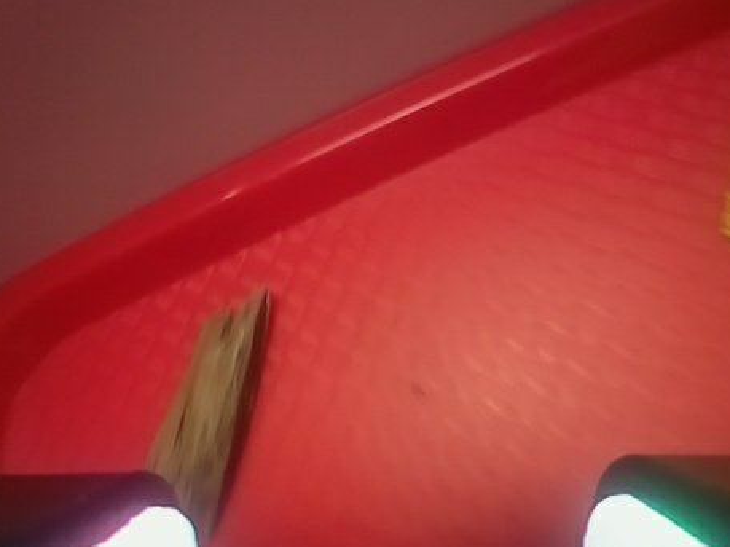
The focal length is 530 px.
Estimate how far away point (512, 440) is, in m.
0.15
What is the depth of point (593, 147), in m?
0.16
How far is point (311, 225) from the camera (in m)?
0.18
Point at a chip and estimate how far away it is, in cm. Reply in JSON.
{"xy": [220, 399], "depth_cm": 16.1}
